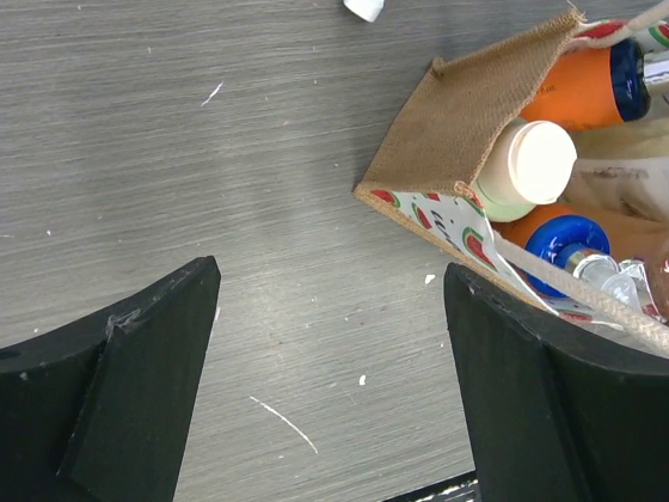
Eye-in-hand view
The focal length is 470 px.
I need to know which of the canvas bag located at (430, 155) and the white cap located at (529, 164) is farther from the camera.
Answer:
the canvas bag
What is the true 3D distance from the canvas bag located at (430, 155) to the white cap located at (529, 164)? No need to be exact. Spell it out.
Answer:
seven centimetres
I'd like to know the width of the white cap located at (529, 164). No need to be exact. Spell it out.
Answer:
five centimetres
